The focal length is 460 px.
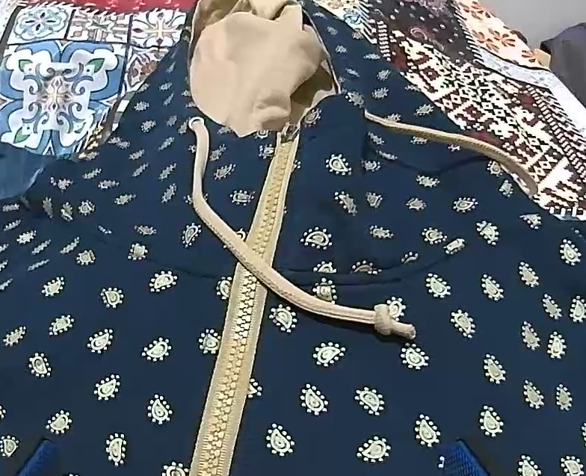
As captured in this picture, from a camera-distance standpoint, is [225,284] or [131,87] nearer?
[225,284]

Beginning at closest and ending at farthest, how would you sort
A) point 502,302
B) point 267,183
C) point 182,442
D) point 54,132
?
point 182,442 < point 502,302 < point 267,183 < point 54,132

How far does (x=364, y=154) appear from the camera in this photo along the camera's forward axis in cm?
23.4

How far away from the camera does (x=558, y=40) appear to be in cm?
109.7

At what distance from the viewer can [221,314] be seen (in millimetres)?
179

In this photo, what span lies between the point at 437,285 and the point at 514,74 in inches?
15.18

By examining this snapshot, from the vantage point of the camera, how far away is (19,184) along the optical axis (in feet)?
1.10

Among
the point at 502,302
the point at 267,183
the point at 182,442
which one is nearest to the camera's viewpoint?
the point at 182,442

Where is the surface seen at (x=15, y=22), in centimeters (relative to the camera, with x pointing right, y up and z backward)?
(-28.3, 24.6, -38.9)

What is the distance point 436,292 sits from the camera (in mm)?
183

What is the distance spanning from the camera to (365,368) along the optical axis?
166 mm

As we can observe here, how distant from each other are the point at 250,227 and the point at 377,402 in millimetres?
92

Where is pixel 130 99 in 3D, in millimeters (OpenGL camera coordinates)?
(-124, 113, -336)

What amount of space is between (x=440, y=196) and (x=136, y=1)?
0.44 meters

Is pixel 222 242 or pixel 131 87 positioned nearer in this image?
pixel 222 242

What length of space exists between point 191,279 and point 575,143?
0.38 m

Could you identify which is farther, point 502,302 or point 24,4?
point 24,4

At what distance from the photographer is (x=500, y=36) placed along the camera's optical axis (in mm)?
515

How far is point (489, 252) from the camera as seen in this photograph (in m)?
0.20

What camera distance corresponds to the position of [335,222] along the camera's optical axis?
0.640 ft

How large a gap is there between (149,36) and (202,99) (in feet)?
0.68

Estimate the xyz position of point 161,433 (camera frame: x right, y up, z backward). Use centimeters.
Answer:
(-4.7, -6.9, -14.9)

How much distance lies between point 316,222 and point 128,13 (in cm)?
40.4
